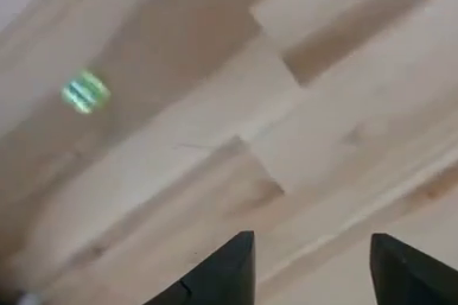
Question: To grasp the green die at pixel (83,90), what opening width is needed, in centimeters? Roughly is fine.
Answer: 2 cm

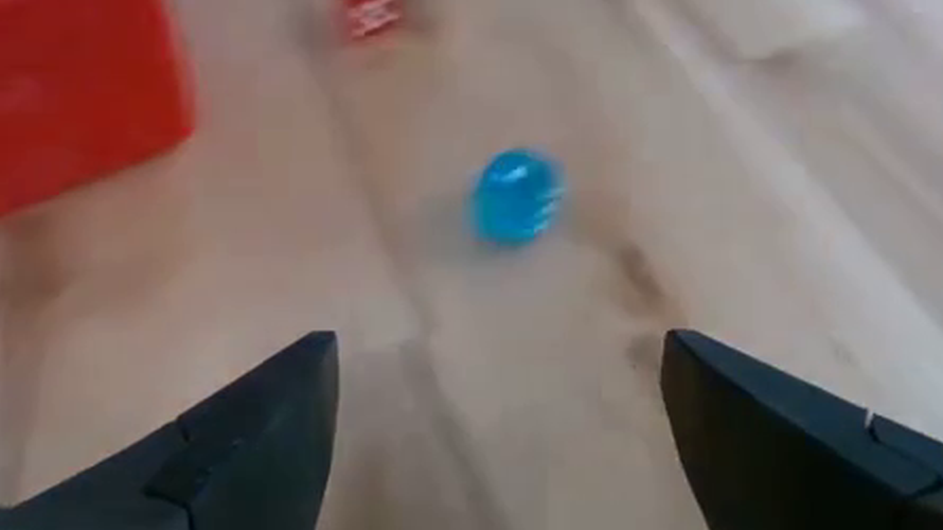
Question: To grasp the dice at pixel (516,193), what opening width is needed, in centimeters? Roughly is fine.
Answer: 2 cm

